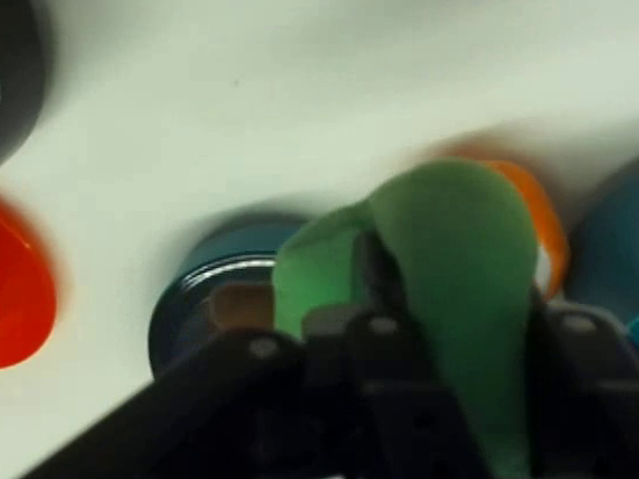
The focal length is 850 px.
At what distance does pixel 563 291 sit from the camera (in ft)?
1.014

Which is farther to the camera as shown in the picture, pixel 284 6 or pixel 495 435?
pixel 284 6

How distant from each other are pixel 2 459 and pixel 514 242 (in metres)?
0.368

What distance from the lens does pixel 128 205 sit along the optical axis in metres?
0.340

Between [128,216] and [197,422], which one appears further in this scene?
[128,216]

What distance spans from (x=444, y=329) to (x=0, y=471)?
37.7 cm

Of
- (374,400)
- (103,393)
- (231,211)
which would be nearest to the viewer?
(374,400)

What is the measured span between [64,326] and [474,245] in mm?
273

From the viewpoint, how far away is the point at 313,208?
1.082ft

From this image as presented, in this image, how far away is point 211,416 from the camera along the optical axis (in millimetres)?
106

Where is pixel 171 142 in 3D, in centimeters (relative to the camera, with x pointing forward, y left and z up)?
(32.1, 5.7, 3.7)

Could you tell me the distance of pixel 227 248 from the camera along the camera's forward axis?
32.2 cm

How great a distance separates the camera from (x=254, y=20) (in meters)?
0.291

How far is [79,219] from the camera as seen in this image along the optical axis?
34.7 cm

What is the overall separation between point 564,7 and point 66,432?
0.994ft

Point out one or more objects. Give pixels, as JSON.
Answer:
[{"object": "orange toy", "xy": [542, 220]}]

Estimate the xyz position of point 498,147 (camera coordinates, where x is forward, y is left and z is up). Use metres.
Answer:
(0.306, -0.063, 0.033)

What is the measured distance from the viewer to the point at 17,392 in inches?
16.11
